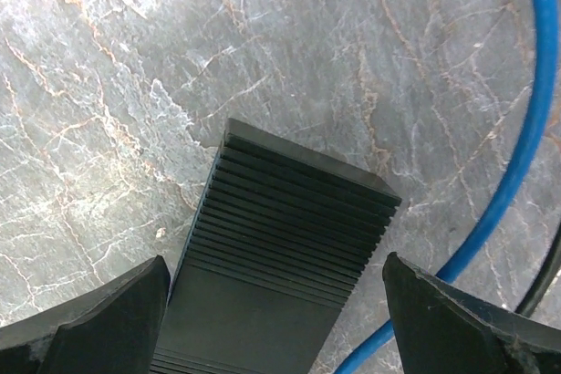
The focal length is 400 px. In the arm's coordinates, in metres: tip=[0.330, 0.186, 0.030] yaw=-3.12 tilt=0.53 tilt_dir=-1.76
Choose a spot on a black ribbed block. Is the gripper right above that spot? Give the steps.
Black ribbed block: at (296, 210)
Where the gripper would land: (275, 264)
Error right in the image ~ 0.007 m
Error up in the image ~ 0.023 m
Image right, in the arm's axes = (cos(yaw), sin(yaw)) = (cos(-3.12), sin(-3.12)) = (-1.000, -0.022)
Image up, in the arm's axes = (-sin(yaw), cos(yaw)) = (0.022, -1.000)
Move = error right * image right + error up * image up = 0.007 * (-1.000, -0.022) + 0.023 * (0.022, -1.000) = (-0.006, -0.023) m
Goal = tip + move = (0.330, 0.186) + (-0.006, -0.023) = (0.324, 0.163) m
Length of the move = sqrt((-0.006)**2 + (-0.023)**2) = 0.024 m
Lined up (within 0.02 m)? 0.024 >= 0.02, so no
